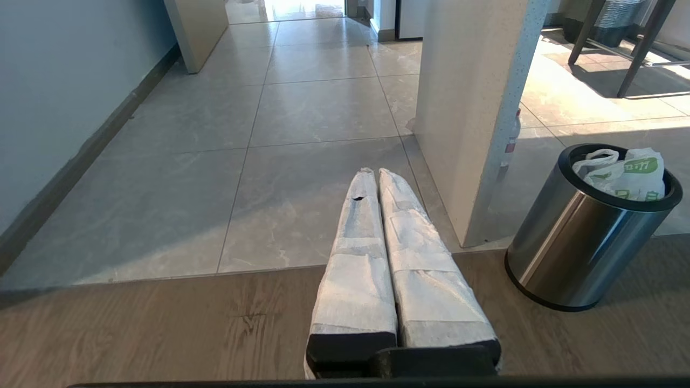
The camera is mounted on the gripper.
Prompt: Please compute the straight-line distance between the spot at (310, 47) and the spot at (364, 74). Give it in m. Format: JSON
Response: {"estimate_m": 0.555}

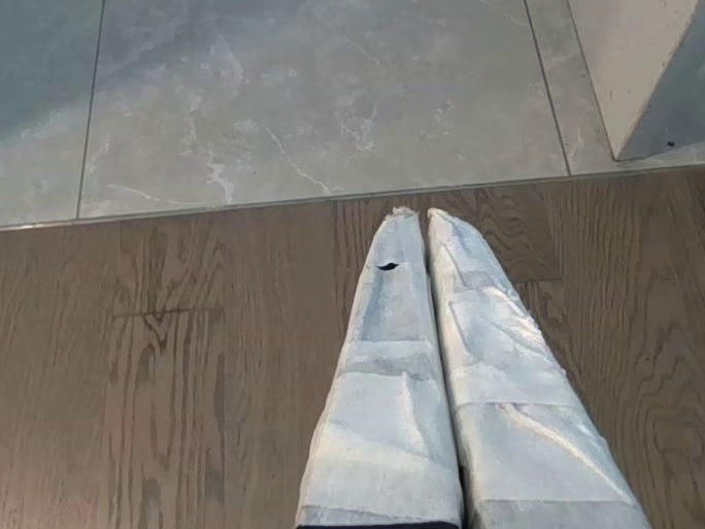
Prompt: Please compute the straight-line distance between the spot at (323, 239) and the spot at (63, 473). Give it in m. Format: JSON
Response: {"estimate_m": 0.374}

